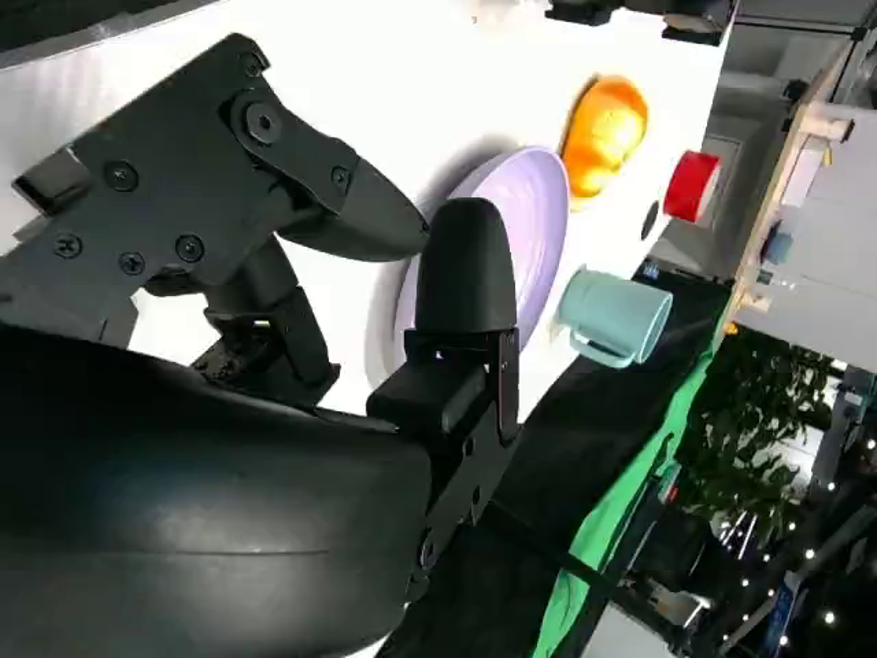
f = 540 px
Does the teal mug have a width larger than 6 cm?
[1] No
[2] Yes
2
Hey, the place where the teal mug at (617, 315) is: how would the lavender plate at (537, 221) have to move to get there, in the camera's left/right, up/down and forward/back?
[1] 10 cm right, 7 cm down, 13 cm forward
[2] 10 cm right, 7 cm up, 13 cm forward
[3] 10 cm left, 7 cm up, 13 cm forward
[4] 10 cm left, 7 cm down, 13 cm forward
1
